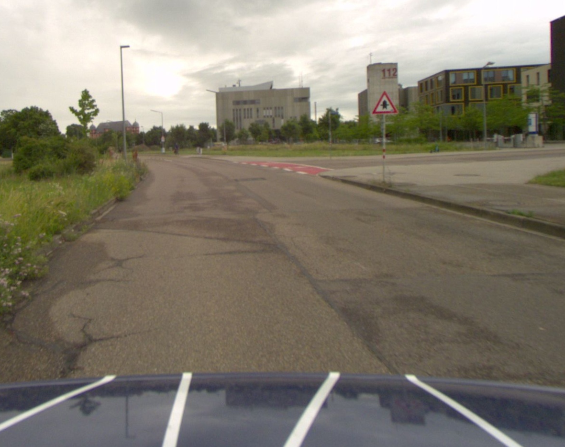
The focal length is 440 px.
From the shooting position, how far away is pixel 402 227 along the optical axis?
9.64 m

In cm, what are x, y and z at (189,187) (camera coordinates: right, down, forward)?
(-392, -143, 1723)

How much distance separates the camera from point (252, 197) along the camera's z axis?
14.5 meters

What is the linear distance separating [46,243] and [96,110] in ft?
76.9

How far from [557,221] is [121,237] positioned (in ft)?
26.2

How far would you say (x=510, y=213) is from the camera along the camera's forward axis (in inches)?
399

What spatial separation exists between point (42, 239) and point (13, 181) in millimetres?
14193

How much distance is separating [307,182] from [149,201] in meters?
8.04

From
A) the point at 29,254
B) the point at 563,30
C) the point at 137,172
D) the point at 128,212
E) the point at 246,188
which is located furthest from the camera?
the point at 563,30

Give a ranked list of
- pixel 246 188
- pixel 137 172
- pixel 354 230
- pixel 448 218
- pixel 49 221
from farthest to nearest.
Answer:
1. pixel 137 172
2. pixel 246 188
3. pixel 448 218
4. pixel 354 230
5. pixel 49 221

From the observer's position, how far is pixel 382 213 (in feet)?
36.2

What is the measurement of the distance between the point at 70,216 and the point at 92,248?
3.22 ft

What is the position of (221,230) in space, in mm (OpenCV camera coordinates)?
(-1344, 133, 8971)

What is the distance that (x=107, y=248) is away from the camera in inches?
279

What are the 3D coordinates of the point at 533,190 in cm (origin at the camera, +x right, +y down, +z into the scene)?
(640, -101, 1341)

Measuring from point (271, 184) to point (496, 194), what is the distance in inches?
337

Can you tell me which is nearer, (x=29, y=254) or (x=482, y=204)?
(x=29, y=254)

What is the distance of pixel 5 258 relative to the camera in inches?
192

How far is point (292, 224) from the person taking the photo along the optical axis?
9.60 meters

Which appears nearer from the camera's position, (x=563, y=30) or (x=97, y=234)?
(x=97, y=234)

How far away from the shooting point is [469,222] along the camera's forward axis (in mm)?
9412

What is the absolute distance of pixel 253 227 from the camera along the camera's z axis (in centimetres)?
930

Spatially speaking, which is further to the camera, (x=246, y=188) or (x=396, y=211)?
(x=246, y=188)
